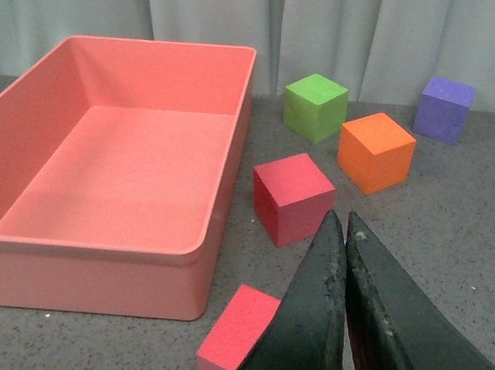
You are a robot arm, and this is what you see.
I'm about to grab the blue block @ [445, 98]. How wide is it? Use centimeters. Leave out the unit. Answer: 6.1
